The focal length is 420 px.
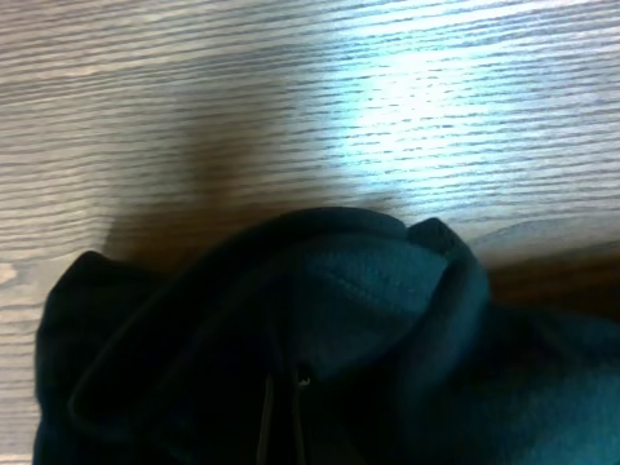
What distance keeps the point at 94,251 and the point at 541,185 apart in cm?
22.4

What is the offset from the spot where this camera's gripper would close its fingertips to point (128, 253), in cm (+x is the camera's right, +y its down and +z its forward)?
(-8.8, -2.3, 11.9)

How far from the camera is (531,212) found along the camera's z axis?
8.13 inches

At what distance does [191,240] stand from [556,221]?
0.178 meters

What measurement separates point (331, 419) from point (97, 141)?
18.6 cm

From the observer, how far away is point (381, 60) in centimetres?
18.9

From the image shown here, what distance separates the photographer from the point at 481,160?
0.200 m

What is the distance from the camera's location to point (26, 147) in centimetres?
20.0

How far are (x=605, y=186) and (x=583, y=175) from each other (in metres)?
0.012

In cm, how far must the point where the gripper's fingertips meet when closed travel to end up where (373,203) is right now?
12.5

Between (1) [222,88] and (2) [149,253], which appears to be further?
(2) [149,253]

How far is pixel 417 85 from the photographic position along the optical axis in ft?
0.630

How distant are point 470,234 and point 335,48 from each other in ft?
0.357

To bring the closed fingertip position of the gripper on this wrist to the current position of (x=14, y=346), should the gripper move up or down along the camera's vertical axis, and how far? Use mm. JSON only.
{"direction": "down", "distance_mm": 32}

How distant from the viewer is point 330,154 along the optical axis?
20.0cm

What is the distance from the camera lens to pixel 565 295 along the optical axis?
217mm

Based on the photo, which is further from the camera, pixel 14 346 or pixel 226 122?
pixel 14 346

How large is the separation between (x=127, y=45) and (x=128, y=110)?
0.029 m

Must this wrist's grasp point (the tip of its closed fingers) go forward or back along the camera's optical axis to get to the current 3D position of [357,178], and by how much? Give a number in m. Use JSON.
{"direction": "forward", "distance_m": 0.108}

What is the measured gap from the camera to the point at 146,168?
20.2 centimetres

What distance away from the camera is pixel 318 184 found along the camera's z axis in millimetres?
204

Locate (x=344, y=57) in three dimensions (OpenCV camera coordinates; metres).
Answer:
(0.015, -0.078, 0.189)

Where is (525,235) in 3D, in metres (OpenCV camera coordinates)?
(0.104, 0.002, 0.210)

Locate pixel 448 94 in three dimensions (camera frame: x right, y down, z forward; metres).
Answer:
(0.062, -0.062, 0.193)
